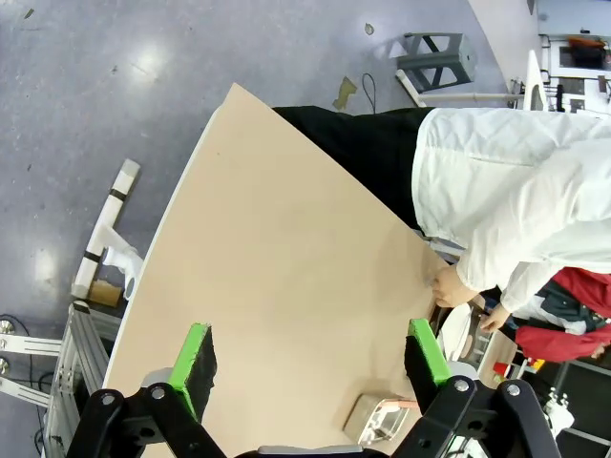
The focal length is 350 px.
Which is closer: the surface at x=224, y=405, the surface at x=57, y=410?

The surface at x=224, y=405

how far is it the surface at x=486, y=116 to the surface at x=305, y=239
In cm, please.

Around 43.1 centimeters

If you measured from the camera, would the surface at x=305, y=239 or the surface at x=271, y=34 be closer?

The surface at x=305, y=239

